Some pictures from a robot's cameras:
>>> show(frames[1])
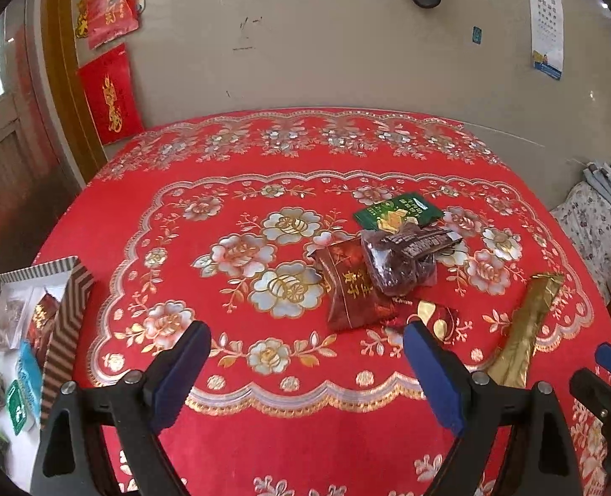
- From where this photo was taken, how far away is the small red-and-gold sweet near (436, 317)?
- 17.6 cm
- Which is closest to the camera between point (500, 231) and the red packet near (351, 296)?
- The red packet near (351, 296)
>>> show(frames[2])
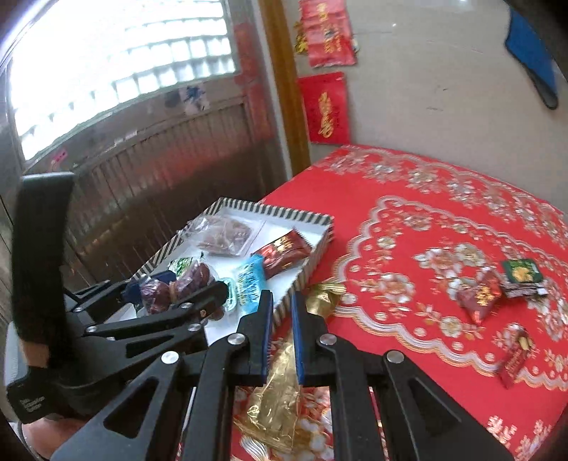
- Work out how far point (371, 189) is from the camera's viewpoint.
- 41.3 cm
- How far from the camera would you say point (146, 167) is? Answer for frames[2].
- 41.8 cm
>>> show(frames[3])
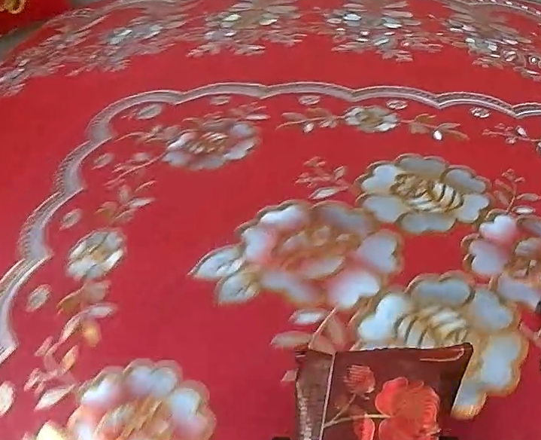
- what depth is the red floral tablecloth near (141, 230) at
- 19.3 cm
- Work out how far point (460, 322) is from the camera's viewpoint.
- 14.8 cm
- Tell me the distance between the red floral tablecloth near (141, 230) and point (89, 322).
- 4.7 cm
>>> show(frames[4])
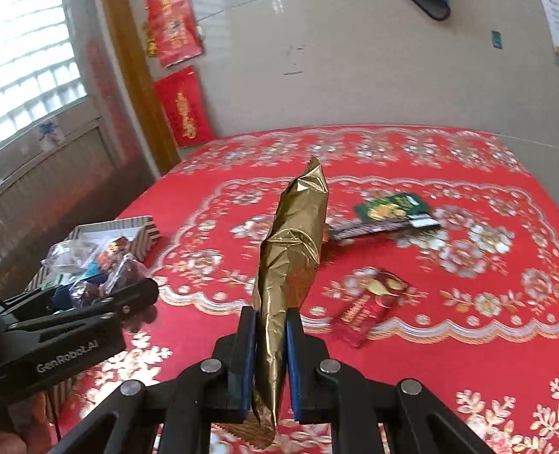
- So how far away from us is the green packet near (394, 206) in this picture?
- 31.7 cm
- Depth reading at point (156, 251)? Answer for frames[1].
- 23.8 cm
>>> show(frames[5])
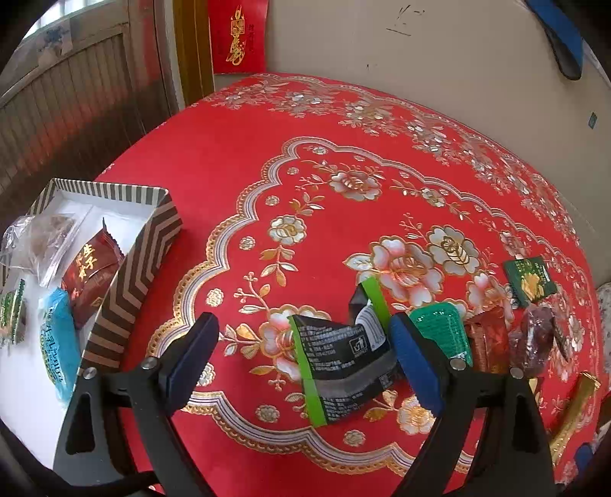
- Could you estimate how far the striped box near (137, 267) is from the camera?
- 11.7 cm
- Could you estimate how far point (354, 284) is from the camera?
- 15.0 cm
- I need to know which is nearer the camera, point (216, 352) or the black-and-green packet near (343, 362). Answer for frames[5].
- The black-and-green packet near (343, 362)
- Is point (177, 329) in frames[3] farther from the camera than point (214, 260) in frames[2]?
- No
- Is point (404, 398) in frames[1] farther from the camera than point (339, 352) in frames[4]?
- No
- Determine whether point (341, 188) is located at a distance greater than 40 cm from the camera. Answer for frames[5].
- No
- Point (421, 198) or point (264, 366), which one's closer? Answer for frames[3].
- Point (264, 366)
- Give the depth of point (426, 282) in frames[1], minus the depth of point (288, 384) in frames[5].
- 9.3 cm
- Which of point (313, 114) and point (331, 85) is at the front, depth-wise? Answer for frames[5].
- Point (313, 114)
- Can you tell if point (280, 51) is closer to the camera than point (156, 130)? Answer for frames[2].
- No
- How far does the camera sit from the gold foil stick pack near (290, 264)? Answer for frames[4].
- 12.9 cm
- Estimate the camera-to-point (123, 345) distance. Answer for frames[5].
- 10.6 cm
